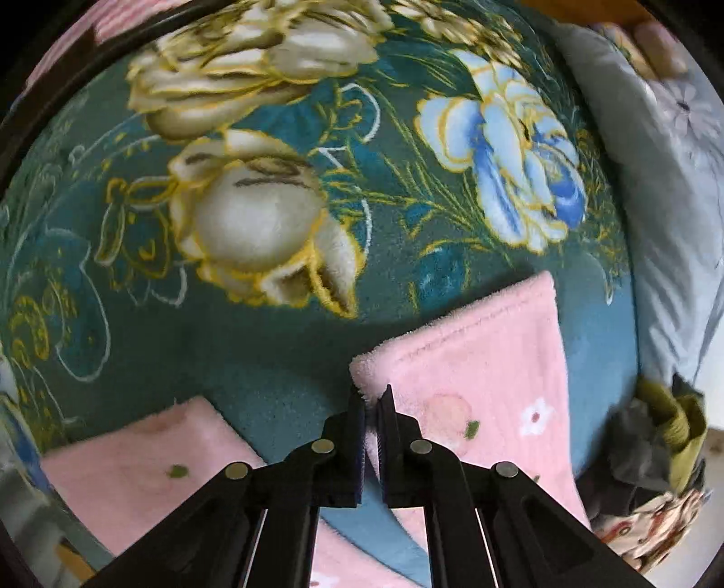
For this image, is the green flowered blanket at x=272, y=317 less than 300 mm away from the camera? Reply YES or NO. YES
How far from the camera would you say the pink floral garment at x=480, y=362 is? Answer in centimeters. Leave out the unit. 13.3
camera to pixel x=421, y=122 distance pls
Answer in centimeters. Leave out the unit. 14.4
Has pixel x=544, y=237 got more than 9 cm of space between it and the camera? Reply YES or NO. YES
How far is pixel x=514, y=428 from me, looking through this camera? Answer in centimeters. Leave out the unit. 14.0
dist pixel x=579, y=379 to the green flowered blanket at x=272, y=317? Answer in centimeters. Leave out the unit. 22.6
